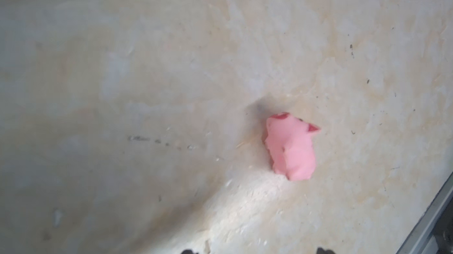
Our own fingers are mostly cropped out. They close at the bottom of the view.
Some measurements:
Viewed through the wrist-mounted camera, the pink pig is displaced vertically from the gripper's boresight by 2.6 centimetres up.
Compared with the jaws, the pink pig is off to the right.
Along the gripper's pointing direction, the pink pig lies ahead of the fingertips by 5.7 centimetres.
